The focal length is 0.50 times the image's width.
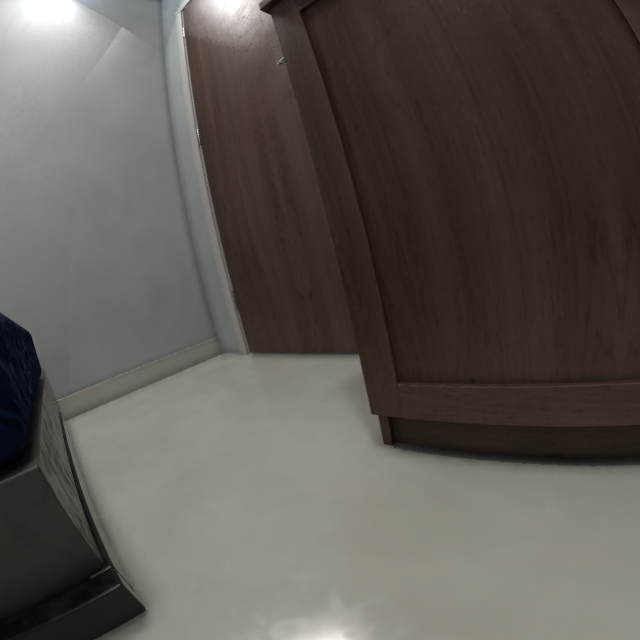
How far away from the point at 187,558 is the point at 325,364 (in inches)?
29.64

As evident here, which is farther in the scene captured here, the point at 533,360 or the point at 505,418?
the point at 505,418

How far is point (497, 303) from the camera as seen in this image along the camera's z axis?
0.321 meters

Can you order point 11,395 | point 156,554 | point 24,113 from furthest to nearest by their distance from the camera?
point 24,113 > point 156,554 > point 11,395

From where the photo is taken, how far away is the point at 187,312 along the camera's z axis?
1.451 metres

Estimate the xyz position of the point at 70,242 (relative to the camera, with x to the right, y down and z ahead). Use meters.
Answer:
(-1.039, -0.323, 1.028)

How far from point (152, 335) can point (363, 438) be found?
44.89 inches

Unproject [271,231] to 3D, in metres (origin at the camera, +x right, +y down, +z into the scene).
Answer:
(-0.176, -0.322, 1.129)

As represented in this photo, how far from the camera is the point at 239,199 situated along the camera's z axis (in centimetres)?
119.3

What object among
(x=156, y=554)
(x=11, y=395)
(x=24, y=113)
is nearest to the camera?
(x=11, y=395)

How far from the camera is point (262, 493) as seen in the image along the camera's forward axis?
44.0 cm

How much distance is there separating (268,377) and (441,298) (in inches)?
29.93

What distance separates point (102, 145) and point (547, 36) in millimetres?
1643

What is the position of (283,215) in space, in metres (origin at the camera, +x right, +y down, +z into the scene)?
(-0.127, -0.363, 1.071)

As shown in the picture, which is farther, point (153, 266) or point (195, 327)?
point (195, 327)

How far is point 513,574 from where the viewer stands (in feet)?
0.648

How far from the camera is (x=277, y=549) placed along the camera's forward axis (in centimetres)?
31.9

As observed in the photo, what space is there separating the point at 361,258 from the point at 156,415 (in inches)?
32.18

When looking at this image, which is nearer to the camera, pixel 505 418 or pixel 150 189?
pixel 505 418

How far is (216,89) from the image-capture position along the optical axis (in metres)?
1.106

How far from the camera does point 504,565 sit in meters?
0.212

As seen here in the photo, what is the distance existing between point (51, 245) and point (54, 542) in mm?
1240

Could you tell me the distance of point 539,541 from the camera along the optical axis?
0.220 metres
